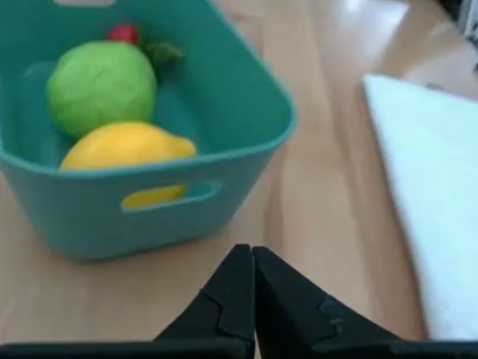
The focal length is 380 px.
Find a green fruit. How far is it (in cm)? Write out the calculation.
Position in the image: (103, 79)
Edge pixels: (48, 98), (153, 73)
Apparent size = √((153 - 48)² + (98 - 73)²) = 108 px
Actual size ≈ 4.9 cm
Depth = focal length · actual size / apparent size = 380 · 4.9 / 108 = 17.2 cm
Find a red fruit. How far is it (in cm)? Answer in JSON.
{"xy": [124, 32], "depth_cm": 21.1}
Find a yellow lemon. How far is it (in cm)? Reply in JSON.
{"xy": [126, 143], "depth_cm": 13.7}
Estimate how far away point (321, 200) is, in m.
0.197
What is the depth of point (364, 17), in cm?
39.1
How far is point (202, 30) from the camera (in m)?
0.186
